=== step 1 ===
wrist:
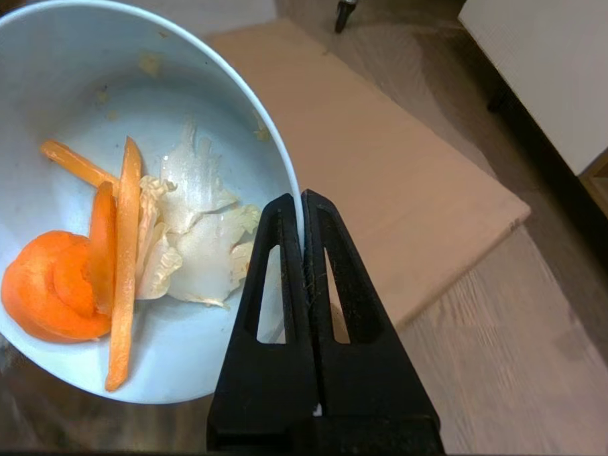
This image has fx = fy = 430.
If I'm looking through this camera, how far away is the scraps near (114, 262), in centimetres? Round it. 15
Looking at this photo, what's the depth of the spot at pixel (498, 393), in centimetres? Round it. 66
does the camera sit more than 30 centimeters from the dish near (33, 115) No
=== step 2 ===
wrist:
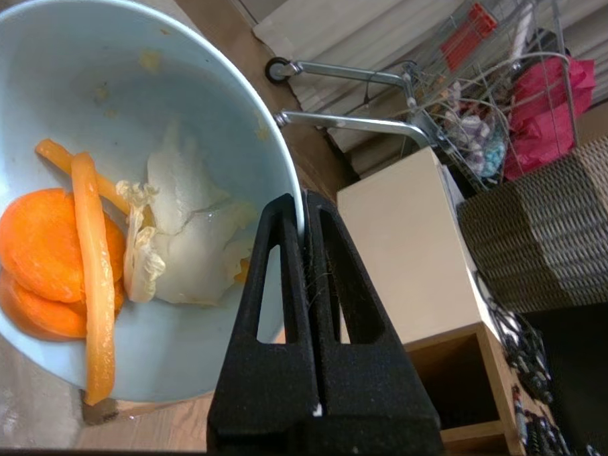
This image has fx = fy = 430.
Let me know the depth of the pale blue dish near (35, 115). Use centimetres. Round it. 14
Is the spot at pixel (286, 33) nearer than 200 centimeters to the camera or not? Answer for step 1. Yes
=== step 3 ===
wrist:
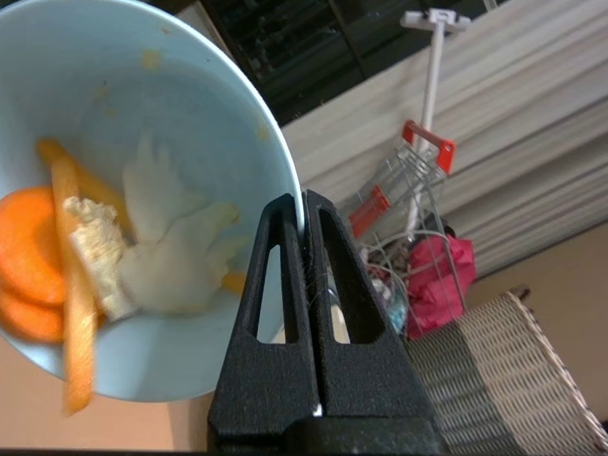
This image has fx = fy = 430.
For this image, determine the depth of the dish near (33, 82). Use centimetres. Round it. 14
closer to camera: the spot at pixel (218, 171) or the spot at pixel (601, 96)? spot at pixel (218, 171)
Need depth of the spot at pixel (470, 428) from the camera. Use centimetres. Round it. 92
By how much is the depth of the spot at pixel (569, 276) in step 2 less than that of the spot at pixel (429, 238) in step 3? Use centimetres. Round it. 42
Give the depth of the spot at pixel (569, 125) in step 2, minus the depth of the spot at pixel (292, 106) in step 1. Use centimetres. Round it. 40
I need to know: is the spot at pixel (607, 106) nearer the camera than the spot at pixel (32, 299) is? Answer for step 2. No
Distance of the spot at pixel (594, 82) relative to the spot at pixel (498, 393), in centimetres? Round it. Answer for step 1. 57
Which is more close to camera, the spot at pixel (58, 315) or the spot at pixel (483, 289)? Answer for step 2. spot at pixel (58, 315)
